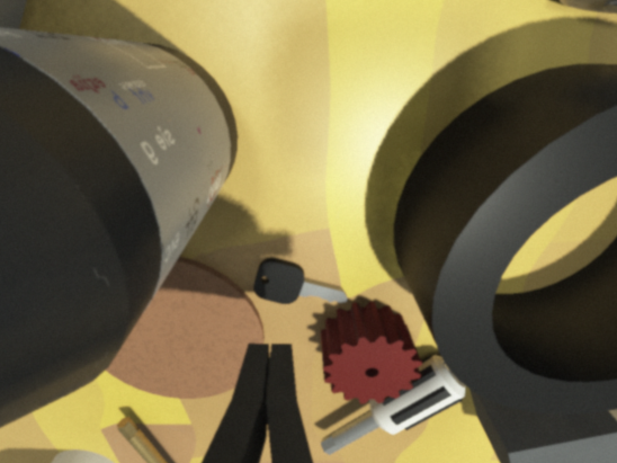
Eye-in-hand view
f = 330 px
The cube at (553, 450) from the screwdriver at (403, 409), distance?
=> roughly 5.9 centimetres
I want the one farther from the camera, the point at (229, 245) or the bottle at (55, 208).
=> the point at (229, 245)
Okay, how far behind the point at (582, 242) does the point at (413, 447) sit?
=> roughly 6.6 centimetres
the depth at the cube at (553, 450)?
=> roughly 14.0 centimetres
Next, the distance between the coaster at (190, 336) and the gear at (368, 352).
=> roughly 8.6 centimetres
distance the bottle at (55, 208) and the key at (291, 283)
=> roughly 11.7 centimetres
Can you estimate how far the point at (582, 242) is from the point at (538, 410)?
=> roughly 7.2 centimetres
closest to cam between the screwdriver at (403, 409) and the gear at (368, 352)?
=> the gear
